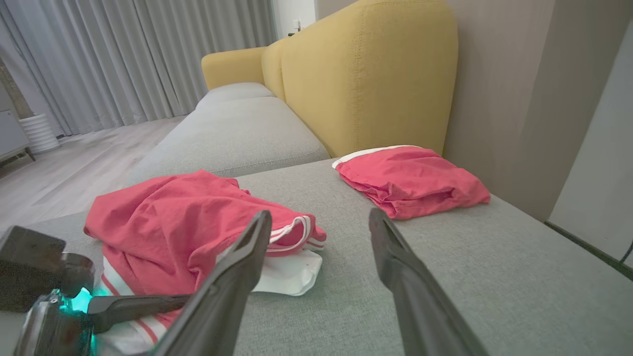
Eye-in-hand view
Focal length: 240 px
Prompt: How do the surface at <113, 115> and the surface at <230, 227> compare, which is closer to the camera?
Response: The surface at <230, 227>, it seems.

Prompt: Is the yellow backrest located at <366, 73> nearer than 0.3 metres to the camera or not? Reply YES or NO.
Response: NO.

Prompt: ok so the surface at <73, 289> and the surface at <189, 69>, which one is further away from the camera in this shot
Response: The surface at <189, 69> sits farther back.

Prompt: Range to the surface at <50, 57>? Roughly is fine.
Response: Roughly 2.5 metres.

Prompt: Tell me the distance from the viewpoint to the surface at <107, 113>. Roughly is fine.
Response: I'd say 3.0 metres.

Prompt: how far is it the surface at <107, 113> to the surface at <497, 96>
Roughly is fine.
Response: Approximately 4.0 metres.

